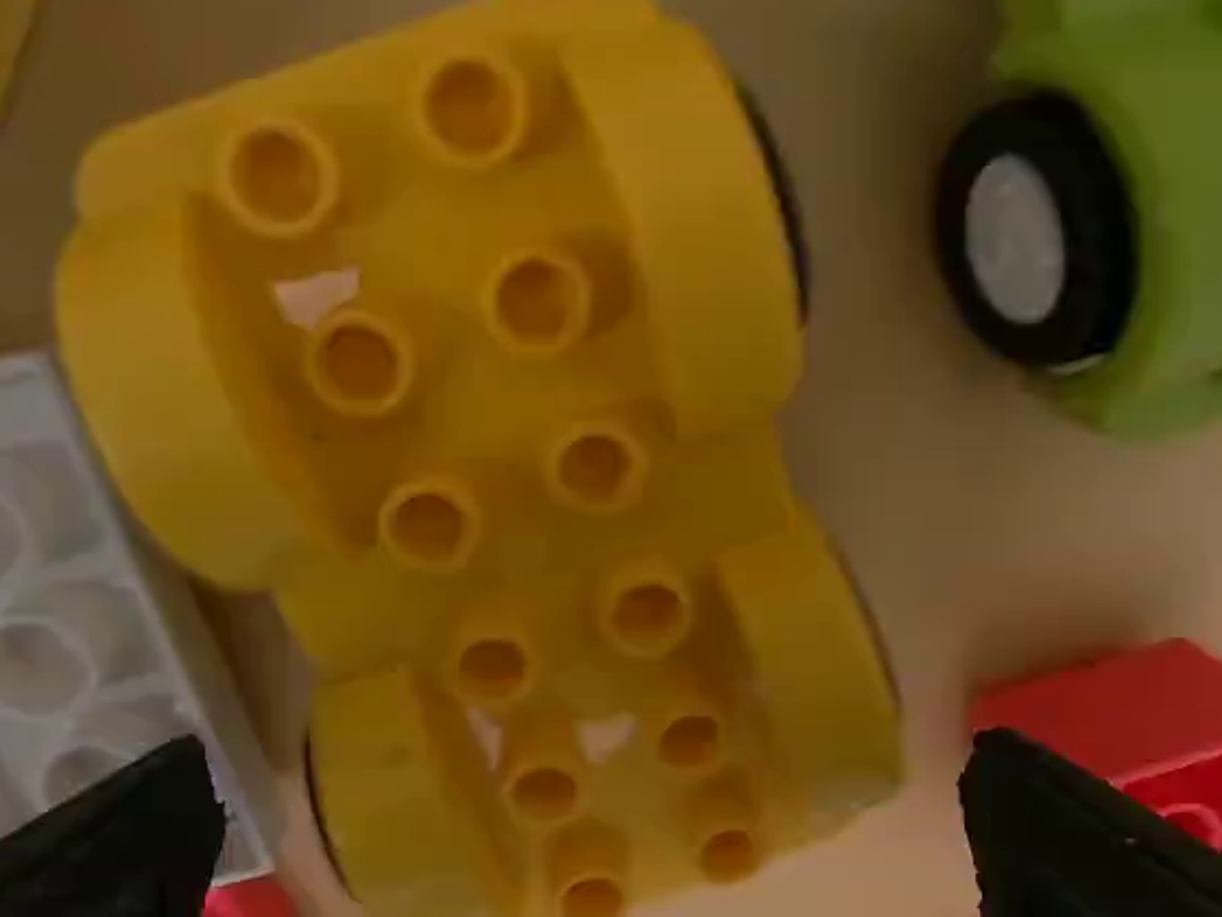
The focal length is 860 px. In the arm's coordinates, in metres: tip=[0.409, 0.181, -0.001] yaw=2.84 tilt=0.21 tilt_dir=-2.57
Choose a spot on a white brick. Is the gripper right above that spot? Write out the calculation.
White brick: pixel (40, 592)
Spot straight below the gripper: (594, 780)
Error right in the image ~ -0.058 m
Error up in the image ~ 0.023 m
Image right, in the arm's axes = (cos(yaw), sin(yaw)) = (cos(2.84), sin(2.84)) = (-0.955, 0.297)
Image up, in the arm's axes = (-sin(yaw), cos(yaw)) = (-0.297, -0.955)
Move = error right * image right + error up * image up = -0.058 * (-0.955, 0.297) + 0.023 * (-0.297, -0.955) = (0.049, -0.039) m
New position = tip + move = (0.409, 0.181) + (0.049, -0.039) = (0.458, 0.142) m
Distance to move = sqrt(0.049**2 + (-0.039)**2) = 0.063 m
Lined up (within 0.02 m)? 0.063 >= 0.02, so no
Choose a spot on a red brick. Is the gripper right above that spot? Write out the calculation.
Red brick: pixel (1140, 715)
Spot straight below the gripper: (594, 780)
Error right in the image ~ 0.072 m
Error up in the image ~ -0.002 m
Image right, in the arm's axes = (cos(yaw), sin(yaw)) = (cos(2.84), sin(2.84)) = (-0.955, 0.297)
Image up, in the arm's axes = (-sin(yaw), cos(yaw)) = (-0.297, -0.955)
Move = error right * image right + error up * image up = 0.072 * (-0.955, 0.297) + (-0.002) * (-0.297, -0.955) = (-0.068, 0.023) m
New position = tip + move = (0.409, 0.181) + (-0.068, 0.023) = (0.341, 0.204) m
Distance to move = sqrt((-0.068)**2 + 0.023**2) = 0.072 m
Lined up (within 0.02 m)? 0.072 >= 0.02, so no
